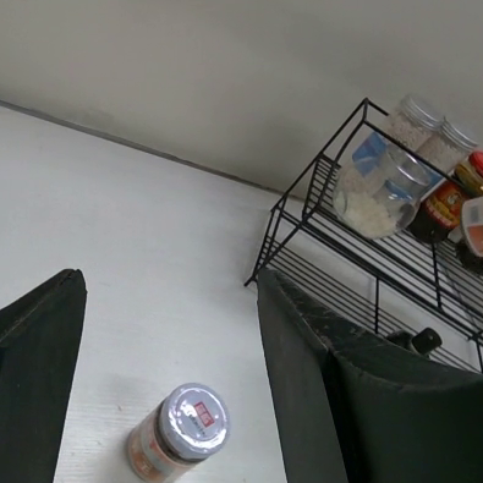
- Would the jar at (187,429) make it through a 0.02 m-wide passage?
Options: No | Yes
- No
